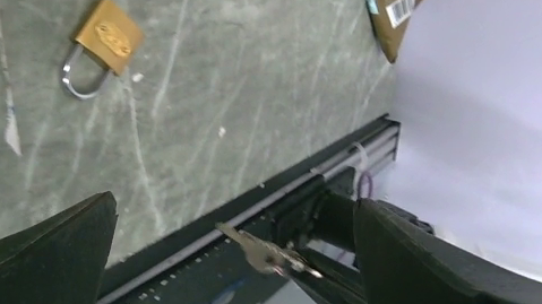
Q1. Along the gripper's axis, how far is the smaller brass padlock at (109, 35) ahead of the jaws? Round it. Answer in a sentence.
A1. To be level with the smaller brass padlock at (109, 35), the gripper must still advance 13 cm.

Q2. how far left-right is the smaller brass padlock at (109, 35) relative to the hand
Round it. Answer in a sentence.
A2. The horizontal offset in the image from the tool tip to the smaller brass padlock at (109, 35) is 8 cm to the left.

